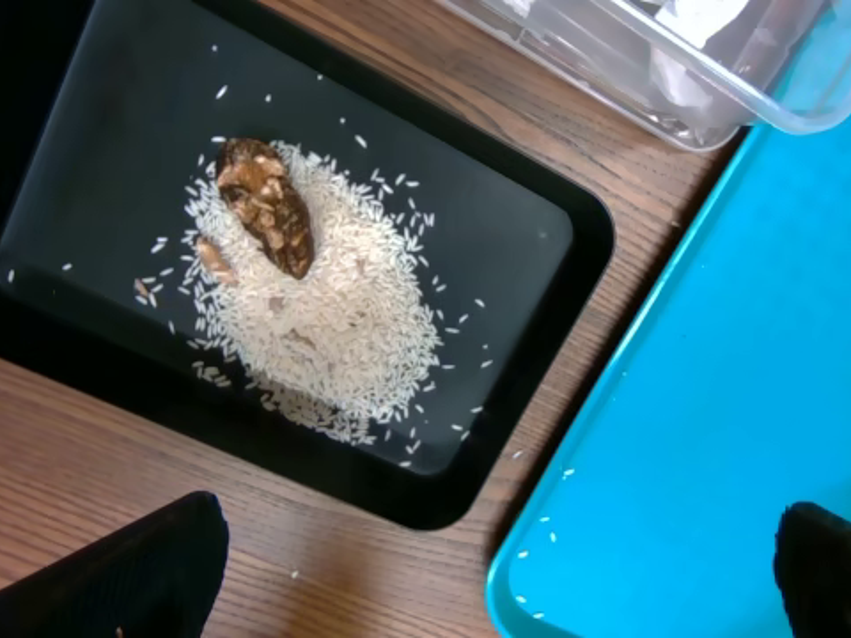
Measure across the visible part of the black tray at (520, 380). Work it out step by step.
Actual size: about 20.2 cm
Edge pixels: (174, 428), (333, 48)
Apparent size = sqrt((333 - 174)^2 + (428 - 48)^2) = 412 px
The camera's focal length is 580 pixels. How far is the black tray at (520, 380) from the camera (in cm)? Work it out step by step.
Depth = focal length * actual size / apparent size = 580 * 20.2 / 412 = 28.4 cm
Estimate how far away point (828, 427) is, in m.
0.343
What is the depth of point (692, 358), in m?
0.324
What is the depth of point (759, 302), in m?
0.321
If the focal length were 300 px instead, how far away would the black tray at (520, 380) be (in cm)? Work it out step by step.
Depth = focal length * actual size / apparent size = 300 * 20.2 / 412 = 14.7 cm
